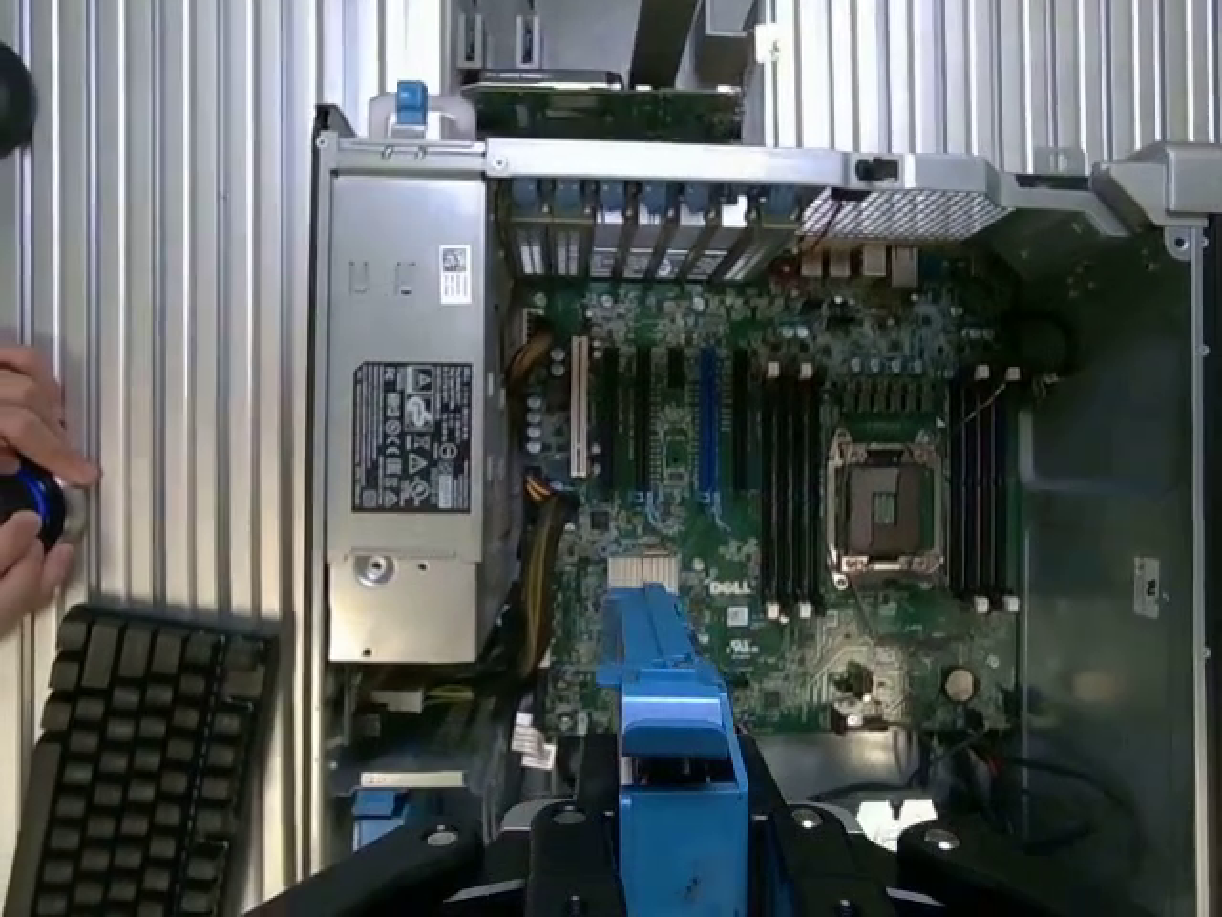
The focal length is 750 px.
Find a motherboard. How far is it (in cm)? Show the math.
Position in the image: (764, 478)
Opposite edges: (768, 284), (779, 732)
Apparent size = sqrt((779 - 768)^2 + (732 - 284)^2) = 448 px
True size: about 28.9 cm
Depth = focal length * true size / apparent size = 750 * 28.9 / 448 = 48.4 cm
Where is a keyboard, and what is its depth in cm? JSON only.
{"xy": [134, 765], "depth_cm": 44.2}
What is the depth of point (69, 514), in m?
0.469
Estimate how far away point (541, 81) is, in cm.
41.3
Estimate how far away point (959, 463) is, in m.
0.488
